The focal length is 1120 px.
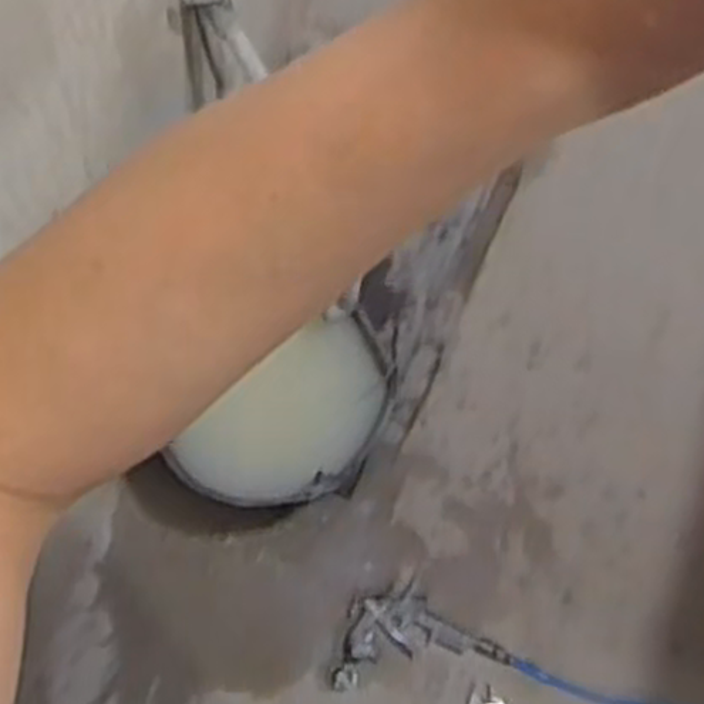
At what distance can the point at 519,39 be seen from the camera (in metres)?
0.240

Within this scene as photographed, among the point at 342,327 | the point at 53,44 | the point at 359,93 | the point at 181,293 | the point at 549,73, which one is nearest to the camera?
the point at 549,73

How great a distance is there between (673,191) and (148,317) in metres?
1.493

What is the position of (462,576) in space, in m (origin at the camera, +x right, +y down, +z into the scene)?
(0.159, 0.321, 1.604)

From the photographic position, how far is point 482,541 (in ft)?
5.310

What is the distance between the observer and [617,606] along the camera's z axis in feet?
5.135

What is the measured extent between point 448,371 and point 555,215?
286 millimetres

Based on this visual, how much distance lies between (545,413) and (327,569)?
1.323 feet

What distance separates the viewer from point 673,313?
68.06 inches

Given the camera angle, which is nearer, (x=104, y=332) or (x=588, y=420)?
(x=104, y=332)

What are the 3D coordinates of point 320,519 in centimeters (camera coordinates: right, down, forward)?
(-4.5, 24.1, 161.9)

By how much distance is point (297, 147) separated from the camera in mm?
270

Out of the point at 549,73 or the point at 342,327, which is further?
the point at 342,327

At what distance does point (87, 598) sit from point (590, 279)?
2.873ft

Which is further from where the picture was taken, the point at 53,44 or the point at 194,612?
the point at 194,612

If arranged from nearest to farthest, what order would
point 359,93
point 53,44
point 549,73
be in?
point 549,73
point 359,93
point 53,44

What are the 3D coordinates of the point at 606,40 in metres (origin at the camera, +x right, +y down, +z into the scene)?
(0.053, -0.065, 0.232)

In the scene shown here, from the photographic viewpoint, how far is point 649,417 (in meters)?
1.739

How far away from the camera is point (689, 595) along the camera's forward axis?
1777 millimetres

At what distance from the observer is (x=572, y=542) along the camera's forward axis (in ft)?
5.250

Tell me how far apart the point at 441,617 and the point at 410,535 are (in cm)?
12.3

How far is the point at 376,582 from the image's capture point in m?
1.593

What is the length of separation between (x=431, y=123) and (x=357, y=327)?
1169mm
